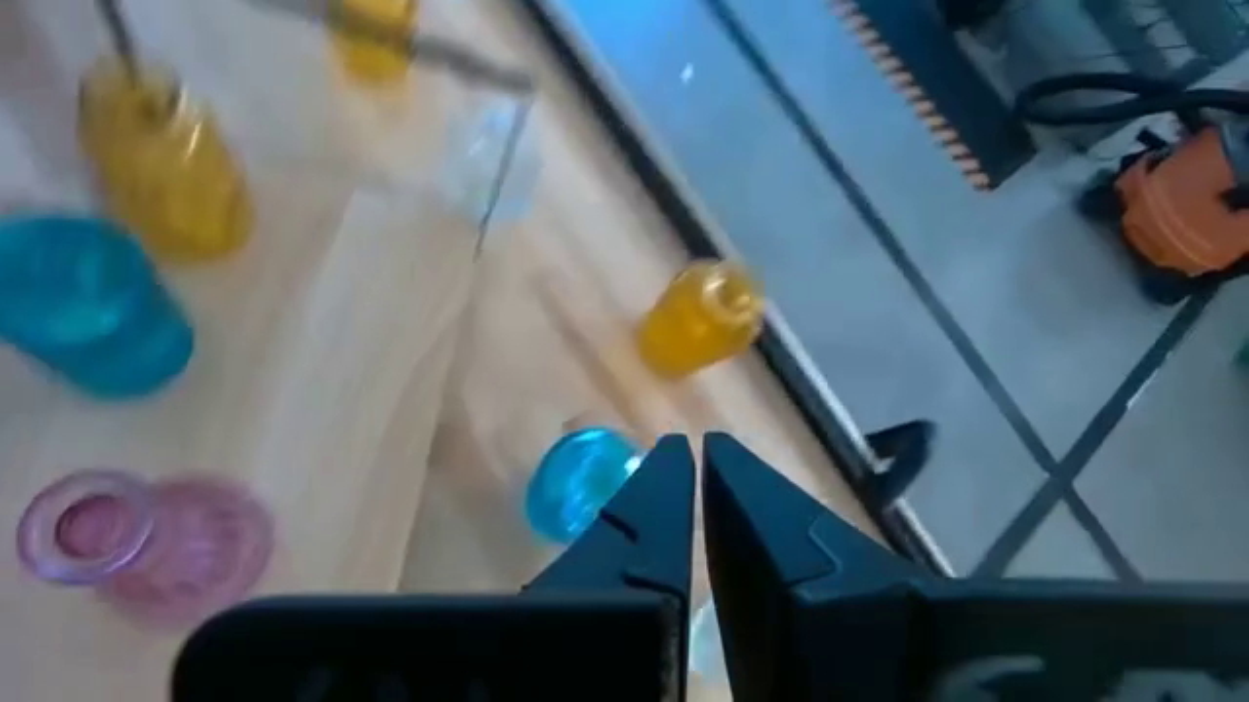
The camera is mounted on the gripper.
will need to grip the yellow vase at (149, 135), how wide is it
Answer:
6 cm
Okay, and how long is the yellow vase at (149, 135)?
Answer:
11 cm
